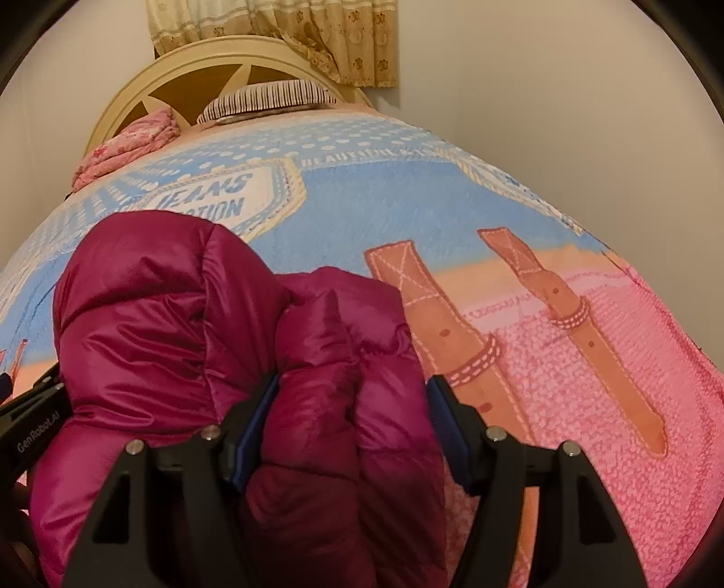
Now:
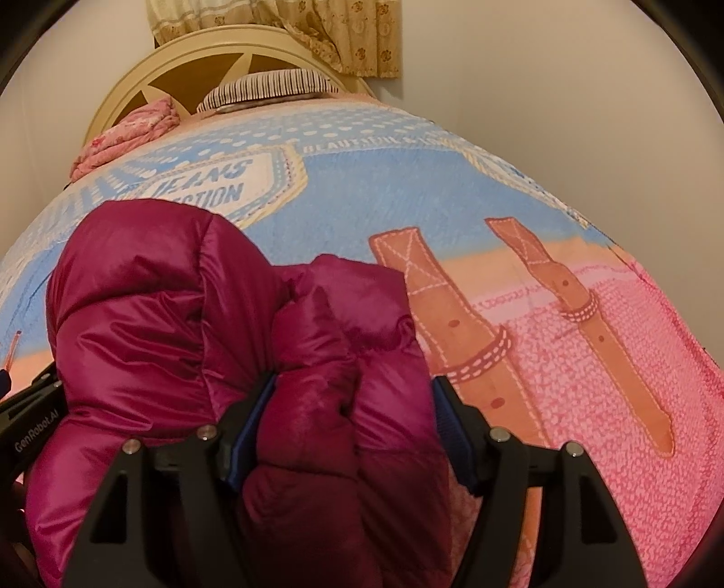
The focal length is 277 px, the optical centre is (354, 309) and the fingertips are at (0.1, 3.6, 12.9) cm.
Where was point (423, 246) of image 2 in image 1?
[417, 259]
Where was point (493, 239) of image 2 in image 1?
[485, 250]
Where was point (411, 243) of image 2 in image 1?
[405, 256]
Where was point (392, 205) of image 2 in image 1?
[388, 218]
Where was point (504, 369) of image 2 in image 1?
[492, 375]
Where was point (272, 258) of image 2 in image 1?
[273, 268]
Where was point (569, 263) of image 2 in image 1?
[561, 271]
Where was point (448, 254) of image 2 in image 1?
[441, 266]
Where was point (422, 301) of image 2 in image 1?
[414, 312]
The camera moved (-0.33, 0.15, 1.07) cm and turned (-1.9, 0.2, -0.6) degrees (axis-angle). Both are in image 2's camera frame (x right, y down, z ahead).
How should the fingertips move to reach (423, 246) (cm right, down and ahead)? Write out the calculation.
Match in image 1: (417, 259)
Lens distortion: small
Corrected for the turn = (417, 259) rotated by (1.9, -0.2, 0.6) degrees = (417, 250)
Disparity in x = 417 - 423 = -6 px, too small to triangulate
Depth ≈ 21.2 cm
Right of the camera ≈ 5.5 cm
Down from the camera ≈ -5.0 cm
Offset = (right, down, depth) - fingertips = (5.5, -5.0, 21.2) - (0.1, 3.6, 12.9) = (5.4, -8.6, 8.3) cm
If I closed now, would that point be between the fingertips? no
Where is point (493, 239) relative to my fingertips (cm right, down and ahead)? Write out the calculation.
Match in image 1: (485, 250)
Lens distortion: too large to triangulate
Depth ≈ 22.1 cm
Right of the camera ≈ 12.5 cm
Down from the camera ≈ -6.3 cm
Offset = (right, down, depth) - fingertips = (12.5, -6.3, 22.1) - (0.1, 3.6, 12.9) = (12.4, -9.9, 9.2) cm
If I closed now, would that point be between the fingertips? no
